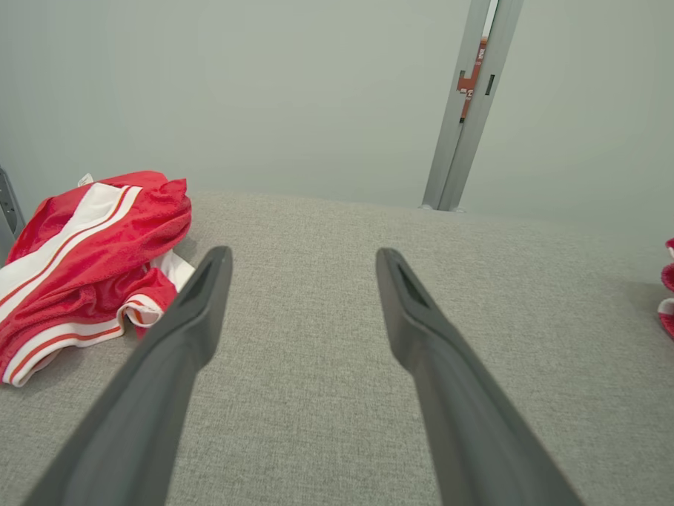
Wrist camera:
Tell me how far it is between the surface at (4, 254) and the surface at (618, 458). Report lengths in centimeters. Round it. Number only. 87
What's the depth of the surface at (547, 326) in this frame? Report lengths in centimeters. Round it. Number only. 29
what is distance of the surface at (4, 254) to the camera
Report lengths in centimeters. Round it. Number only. 60
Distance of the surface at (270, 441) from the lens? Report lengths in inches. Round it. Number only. 8
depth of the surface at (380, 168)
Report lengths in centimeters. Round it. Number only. 74
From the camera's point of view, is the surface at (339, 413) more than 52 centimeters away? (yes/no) No
